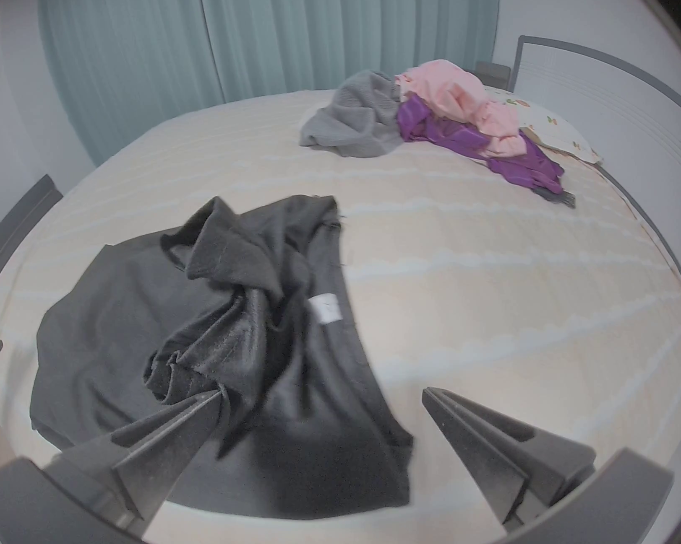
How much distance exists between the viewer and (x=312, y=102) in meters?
0.62

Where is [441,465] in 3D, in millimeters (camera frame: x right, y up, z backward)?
(56, -100, -85)

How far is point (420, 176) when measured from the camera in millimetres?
261

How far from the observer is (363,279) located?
160mm

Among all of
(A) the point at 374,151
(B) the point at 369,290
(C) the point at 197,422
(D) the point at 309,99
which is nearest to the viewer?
(C) the point at 197,422

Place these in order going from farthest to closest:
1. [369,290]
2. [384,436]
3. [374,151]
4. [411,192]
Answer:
[374,151], [411,192], [369,290], [384,436]

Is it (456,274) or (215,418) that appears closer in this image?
(215,418)

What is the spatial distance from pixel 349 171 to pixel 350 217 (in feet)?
0.32

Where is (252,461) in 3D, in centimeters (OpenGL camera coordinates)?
(-4.1, -9.3, -7.9)

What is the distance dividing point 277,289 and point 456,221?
0.606ft

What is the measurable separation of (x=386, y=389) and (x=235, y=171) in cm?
32.3

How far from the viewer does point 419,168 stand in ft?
0.91

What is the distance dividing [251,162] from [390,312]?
0.30 meters

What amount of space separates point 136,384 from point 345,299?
0.15 metres

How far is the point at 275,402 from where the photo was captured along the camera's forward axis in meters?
0.09

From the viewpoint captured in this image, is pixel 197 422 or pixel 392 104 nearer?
pixel 197 422

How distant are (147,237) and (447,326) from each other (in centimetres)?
28.9

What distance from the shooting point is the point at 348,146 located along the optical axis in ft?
0.94

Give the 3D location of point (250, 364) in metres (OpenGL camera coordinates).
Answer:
(-0.042, -0.044, -0.093)

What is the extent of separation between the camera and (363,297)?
0.15 metres

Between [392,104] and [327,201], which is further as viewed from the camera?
[392,104]

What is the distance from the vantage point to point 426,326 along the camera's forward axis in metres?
0.14

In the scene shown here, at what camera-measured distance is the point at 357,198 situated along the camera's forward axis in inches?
8.83
